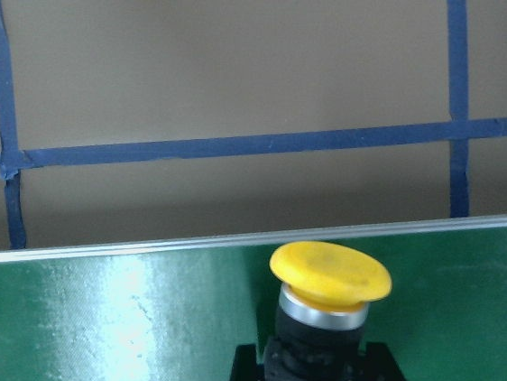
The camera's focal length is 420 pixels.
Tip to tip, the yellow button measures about 42 millimeters.
